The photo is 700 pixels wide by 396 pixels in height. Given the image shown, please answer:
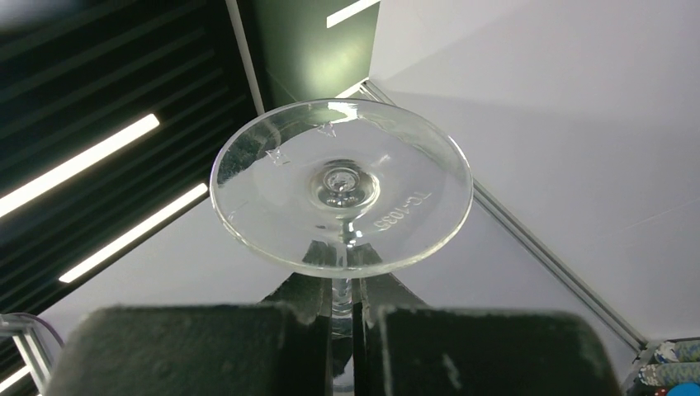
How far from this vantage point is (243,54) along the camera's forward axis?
6.261ft

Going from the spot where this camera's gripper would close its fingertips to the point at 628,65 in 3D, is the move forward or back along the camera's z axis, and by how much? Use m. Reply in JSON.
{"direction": "forward", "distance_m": 0.351}

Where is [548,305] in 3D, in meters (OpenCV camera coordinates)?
(0.478, 0.254, 0.845)

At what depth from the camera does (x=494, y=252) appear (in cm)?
89.0

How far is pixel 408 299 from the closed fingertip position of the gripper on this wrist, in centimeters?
7.1

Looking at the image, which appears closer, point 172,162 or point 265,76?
point 265,76

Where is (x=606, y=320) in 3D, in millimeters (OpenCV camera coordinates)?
(603, 284, 826)

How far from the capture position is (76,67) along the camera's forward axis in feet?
5.005

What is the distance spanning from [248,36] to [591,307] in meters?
1.841

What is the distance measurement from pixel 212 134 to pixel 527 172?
2122 millimetres

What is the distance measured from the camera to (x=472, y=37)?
2.233ft

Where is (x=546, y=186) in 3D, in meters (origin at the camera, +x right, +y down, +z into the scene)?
(0.421, -0.028, 0.755)

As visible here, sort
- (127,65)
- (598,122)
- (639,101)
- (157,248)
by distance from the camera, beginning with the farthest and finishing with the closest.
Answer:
1. (127,65)
2. (157,248)
3. (598,122)
4. (639,101)

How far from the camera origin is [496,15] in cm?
61.4

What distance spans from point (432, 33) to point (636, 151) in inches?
17.24

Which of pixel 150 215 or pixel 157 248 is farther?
pixel 150 215

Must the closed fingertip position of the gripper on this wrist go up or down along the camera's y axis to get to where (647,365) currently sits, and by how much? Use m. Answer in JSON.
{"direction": "down", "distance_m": 0.269}

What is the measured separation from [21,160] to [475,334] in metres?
2.254

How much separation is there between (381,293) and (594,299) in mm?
966

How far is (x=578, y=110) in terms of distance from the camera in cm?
60.0

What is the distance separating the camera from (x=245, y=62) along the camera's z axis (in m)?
1.966

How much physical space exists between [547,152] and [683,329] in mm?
440

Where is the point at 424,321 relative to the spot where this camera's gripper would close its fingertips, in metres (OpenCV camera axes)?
(0.009, -0.005, -0.116)

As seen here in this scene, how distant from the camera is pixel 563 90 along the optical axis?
0.600 m

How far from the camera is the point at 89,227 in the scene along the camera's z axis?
7.423 ft

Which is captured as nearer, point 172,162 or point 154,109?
point 154,109

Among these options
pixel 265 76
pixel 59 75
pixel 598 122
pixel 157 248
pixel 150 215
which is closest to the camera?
pixel 598 122
